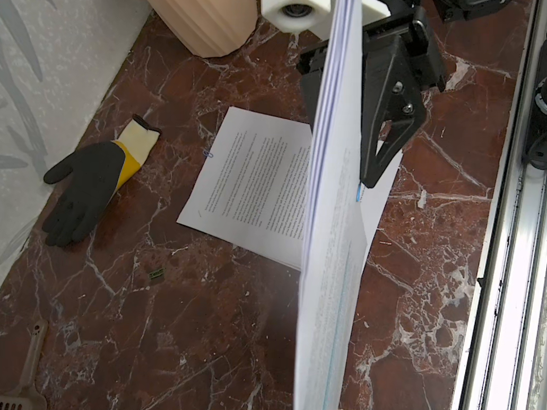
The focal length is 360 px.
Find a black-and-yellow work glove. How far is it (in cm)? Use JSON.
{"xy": [102, 165], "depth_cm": 59.6}
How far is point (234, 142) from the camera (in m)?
0.598
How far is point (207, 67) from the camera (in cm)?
66.4
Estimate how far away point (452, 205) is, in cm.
49.6
